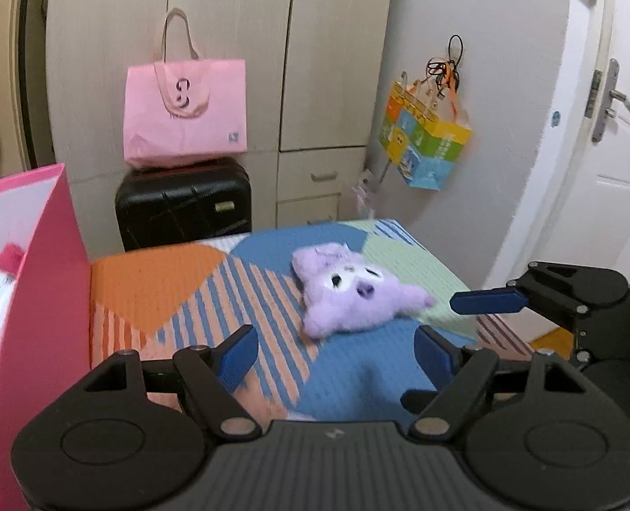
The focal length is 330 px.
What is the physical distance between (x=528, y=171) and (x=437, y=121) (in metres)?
0.239

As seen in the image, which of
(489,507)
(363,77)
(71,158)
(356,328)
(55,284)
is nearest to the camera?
(489,507)

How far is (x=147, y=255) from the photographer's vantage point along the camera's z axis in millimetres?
303

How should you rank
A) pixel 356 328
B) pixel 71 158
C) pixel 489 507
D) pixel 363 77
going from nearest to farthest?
1. pixel 489 507
2. pixel 356 328
3. pixel 71 158
4. pixel 363 77

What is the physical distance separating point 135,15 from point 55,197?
2.482ft

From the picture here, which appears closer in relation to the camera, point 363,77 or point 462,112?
point 462,112

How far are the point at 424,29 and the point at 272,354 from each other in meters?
0.994

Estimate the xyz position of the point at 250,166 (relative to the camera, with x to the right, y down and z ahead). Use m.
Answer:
(-0.203, -0.281, 1.003)

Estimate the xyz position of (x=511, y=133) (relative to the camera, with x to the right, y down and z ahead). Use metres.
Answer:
(0.430, -0.271, 0.603)

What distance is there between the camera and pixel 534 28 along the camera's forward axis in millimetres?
456

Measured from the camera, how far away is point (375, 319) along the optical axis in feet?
0.782

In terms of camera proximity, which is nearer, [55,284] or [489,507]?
[489,507]

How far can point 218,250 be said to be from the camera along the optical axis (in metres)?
0.322

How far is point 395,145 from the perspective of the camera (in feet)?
2.784

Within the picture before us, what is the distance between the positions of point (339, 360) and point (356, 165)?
1051mm

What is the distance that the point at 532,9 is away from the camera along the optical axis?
439 mm

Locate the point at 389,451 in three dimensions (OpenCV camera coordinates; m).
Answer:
(0.013, 0.035, 0.050)

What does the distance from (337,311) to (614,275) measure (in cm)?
19.6

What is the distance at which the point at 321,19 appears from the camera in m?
0.804

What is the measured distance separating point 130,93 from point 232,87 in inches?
10.37

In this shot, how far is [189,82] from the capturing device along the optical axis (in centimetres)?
69.7

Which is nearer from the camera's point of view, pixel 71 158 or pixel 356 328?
pixel 356 328

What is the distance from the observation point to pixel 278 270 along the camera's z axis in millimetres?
305
